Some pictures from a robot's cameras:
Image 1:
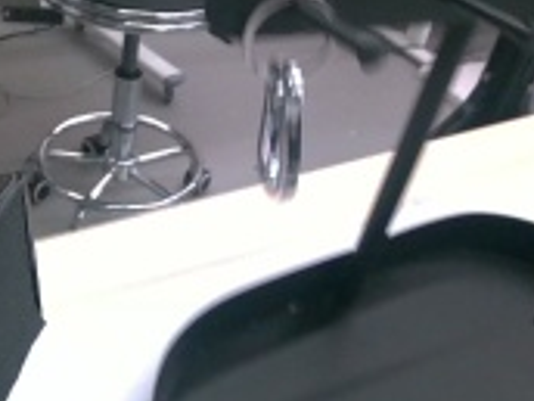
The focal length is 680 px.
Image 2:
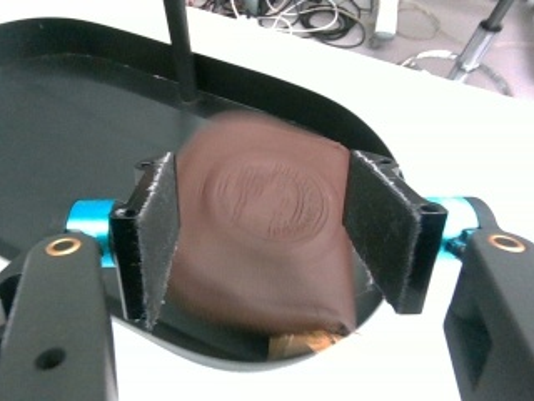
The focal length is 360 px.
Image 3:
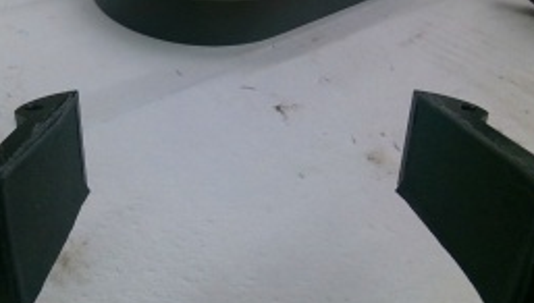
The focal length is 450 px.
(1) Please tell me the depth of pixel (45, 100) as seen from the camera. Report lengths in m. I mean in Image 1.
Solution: 1.633
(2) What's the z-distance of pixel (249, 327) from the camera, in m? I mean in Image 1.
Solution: 0.330
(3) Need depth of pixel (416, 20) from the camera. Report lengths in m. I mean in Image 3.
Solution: 0.331
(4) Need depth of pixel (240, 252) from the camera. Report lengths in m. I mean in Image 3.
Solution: 0.172
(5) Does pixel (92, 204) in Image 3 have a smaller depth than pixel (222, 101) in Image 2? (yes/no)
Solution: yes
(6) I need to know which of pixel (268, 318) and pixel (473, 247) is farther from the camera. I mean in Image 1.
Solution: pixel (473, 247)
